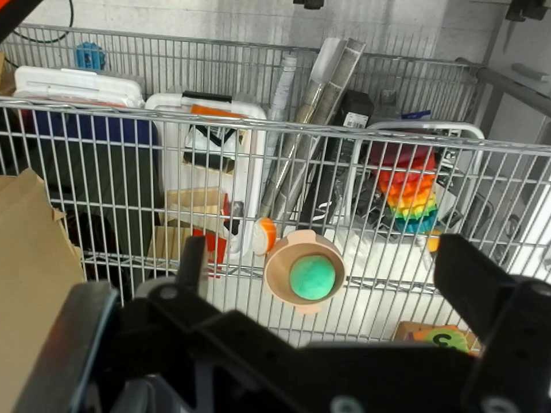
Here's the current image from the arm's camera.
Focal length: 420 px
Looking at this photo, is the peach-colored bowl @ [277, 277] or the spot at [247, 363] farther from where the picture was taken?
[1] the spot at [247, 363]
[2] the peach-colored bowl @ [277, 277]
Answer: [2] the peach-colored bowl @ [277, 277]
Depth of the spot at [278, 272] from the viewer?
[1] 647 mm
[2] 341 mm
Answer: [1] 647 mm
Depth check: which is nearer the camera, the spot at [77, 383] or the spot at [139, 326]?
[1] the spot at [77, 383]
[2] the spot at [139, 326]
Answer: [1] the spot at [77, 383]
Is the distance from the camera to the spot at [415, 353] smaller than the distance from the camera to the spot at [5, 209]?
[1] Yes
[2] No
Answer: [1] Yes
Tell me how far into the scene the spot at [306, 363] sits, measured from the camera.
[1] 112 mm
[2] 80 mm
Answer: [2] 80 mm
Work out how far the peach-colored bowl @ [277, 277] is from the spot at [306, 363].
[1] 572 mm
[2] 262 mm
Answer: [1] 572 mm
What is the direct line distance between the spot at [247, 363] and the spot at [139, 326]?
[1] 178 mm
[2] 85 mm
[3] 41 mm
Answer: [3] 41 mm
